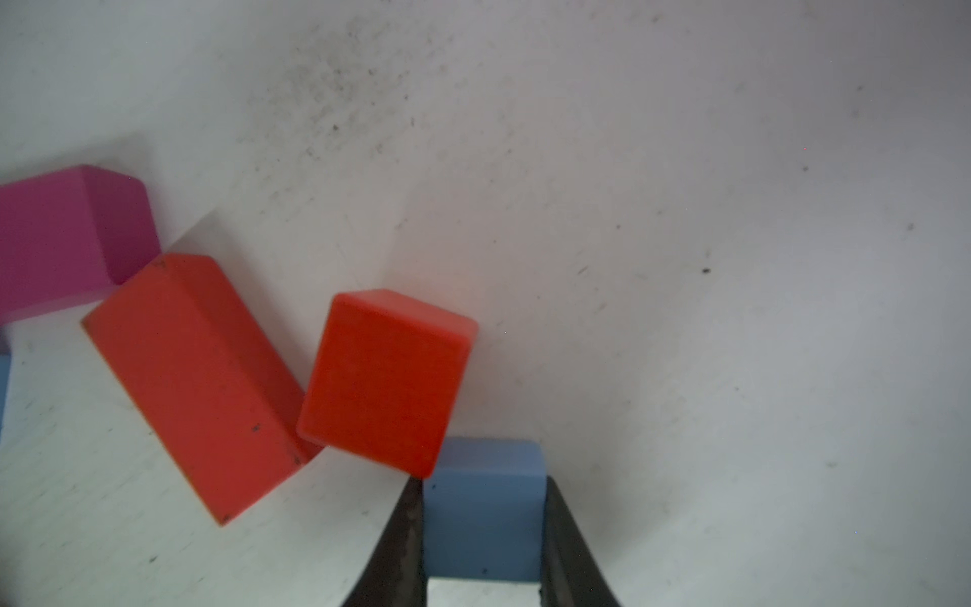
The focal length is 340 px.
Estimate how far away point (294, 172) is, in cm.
9.1
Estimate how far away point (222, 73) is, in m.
0.091
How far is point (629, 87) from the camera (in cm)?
8.9
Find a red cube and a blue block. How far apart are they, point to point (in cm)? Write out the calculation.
Red cube: pixel (390, 379), depth ≈ 7.3 cm
Blue block: pixel (483, 472), depth ≈ 8.0 cm
Gap across the image ≈ 3.0 cm
Depth gap = 8.0 - 7.3 = 0.7 cm
Distance = sqrt(gap across the image^2 + depth gap^2) = sqrt(3.0^2 + 0.7^2) = 3.1 cm
